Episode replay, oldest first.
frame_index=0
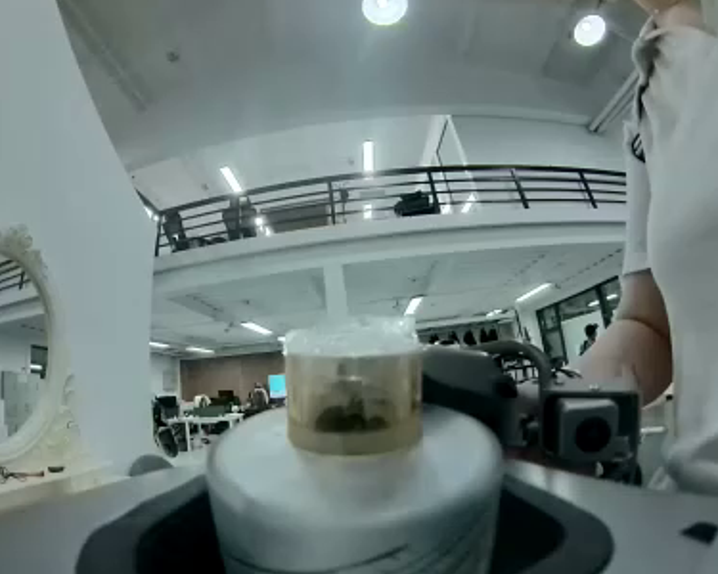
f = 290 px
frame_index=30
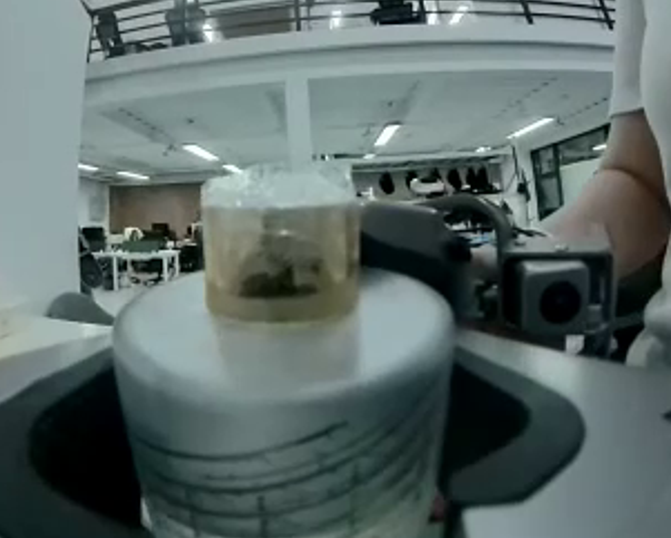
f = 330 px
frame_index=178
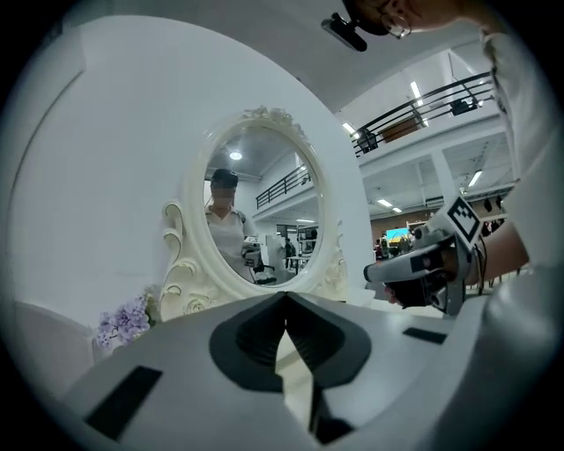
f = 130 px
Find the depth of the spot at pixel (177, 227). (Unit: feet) Approx. 0.8 ft
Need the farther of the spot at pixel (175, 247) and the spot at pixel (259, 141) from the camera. The spot at pixel (259, 141)
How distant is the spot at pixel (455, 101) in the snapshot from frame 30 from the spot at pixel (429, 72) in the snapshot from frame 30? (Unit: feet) Approx. 3.2 ft
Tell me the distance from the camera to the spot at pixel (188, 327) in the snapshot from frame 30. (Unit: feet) Approx. 0.3 ft
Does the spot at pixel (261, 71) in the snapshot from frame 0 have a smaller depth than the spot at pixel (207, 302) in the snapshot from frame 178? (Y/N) N
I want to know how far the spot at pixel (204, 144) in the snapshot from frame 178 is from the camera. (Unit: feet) Approx. 1.0 ft
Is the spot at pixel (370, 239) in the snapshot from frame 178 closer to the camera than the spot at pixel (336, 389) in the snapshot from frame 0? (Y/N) N
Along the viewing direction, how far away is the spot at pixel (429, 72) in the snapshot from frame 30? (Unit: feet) Approx. 9.8 ft
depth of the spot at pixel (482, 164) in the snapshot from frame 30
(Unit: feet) Approx. 20.0 ft
